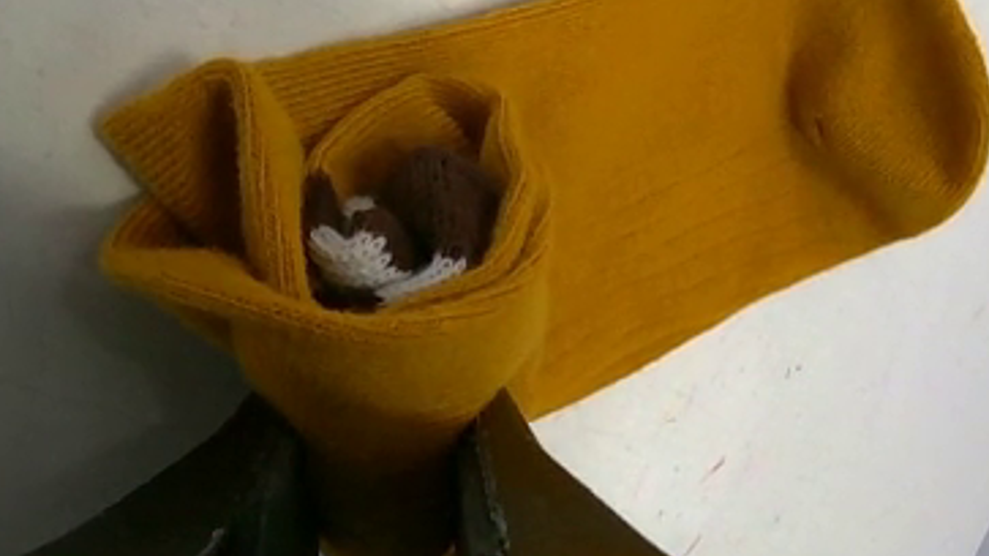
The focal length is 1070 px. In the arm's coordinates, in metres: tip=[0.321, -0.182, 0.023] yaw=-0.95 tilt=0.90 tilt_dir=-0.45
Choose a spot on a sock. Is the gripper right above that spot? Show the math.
Sock: pixel (747, 110)
Spot straight below the gripper: (324, 341)
Offset right in the picture ≈ 0.090 m
Offset up in the picture ≈ 0.016 m
Picture right, in the arm's axes = (cos(yaw), sin(yaw)) = (cos(-0.95), sin(-0.95)) = (0.582, -0.813)
Picture up, in the arm's axes = (-sin(yaw), cos(yaw)) = (0.813, 0.582)
Move = offset right × picture right + offset up × picture up = 0.090 × (0.582, -0.813) + 0.016 × (0.813, 0.582) = (0.065, -0.064) m
Target = tip + move = (0.321, -0.182) + (0.065, -0.064) = (0.386, -0.246) m
Distance to move = √(0.065² + (-0.064)²) = 0.091 m
Lined up (within 0.02 m)? 0.091 ≥ 0.02, so no
